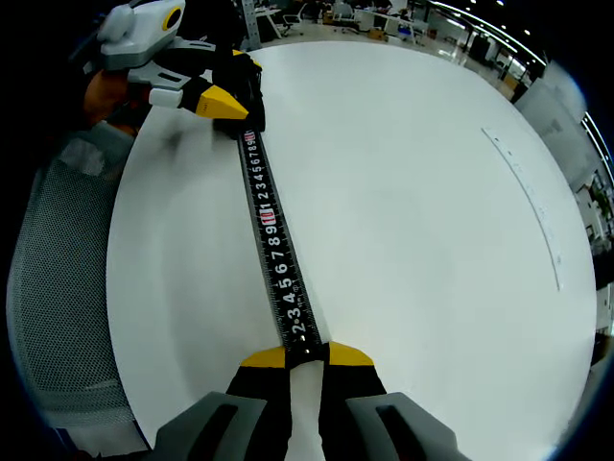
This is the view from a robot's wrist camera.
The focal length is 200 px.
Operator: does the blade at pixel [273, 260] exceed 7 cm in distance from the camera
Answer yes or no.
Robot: yes
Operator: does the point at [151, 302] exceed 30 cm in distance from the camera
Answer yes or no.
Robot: no
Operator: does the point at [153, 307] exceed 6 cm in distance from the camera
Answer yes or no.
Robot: yes
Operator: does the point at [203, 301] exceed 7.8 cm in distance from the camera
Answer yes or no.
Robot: yes
